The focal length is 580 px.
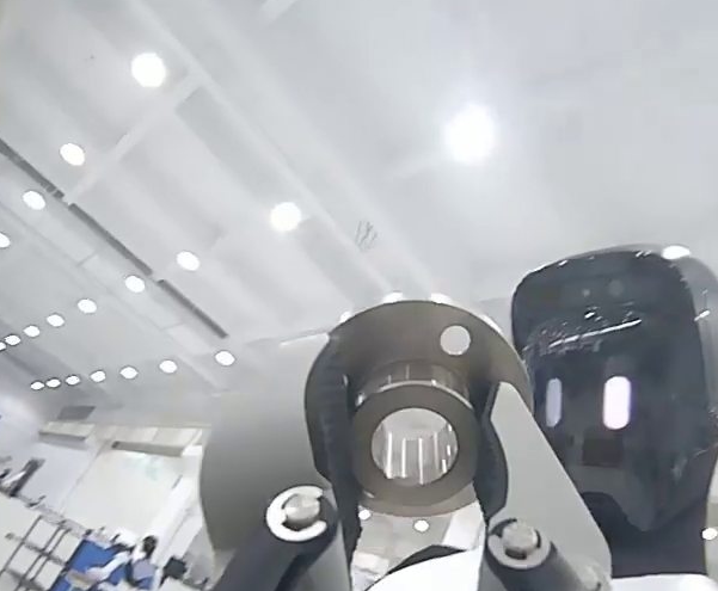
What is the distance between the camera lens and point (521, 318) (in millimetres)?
464

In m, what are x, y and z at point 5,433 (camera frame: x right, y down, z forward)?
(-4.725, 1.827, 7.683)

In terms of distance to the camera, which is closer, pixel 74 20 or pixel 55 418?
pixel 74 20

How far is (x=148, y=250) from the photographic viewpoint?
24.607 feet

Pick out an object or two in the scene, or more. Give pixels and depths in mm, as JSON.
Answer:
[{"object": "round metal flanged hub", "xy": [433, 334], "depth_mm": 131}]

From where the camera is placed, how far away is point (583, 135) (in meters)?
4.673

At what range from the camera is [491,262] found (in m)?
5.715

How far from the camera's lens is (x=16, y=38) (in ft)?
20.691

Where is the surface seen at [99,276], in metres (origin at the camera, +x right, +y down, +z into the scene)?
(-3.389, -0.234, 7.883)

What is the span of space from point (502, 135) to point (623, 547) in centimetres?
491.6

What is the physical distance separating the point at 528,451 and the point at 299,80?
18.673 ft

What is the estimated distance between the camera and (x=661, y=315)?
39.6 centimetres

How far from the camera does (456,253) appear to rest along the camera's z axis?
5824 millimetres

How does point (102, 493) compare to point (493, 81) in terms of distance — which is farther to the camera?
point (102, 493)

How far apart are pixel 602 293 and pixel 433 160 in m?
5.094

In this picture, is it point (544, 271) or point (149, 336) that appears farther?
point (149, 336)

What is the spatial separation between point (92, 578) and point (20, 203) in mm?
4637

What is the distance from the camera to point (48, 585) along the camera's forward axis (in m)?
5.474
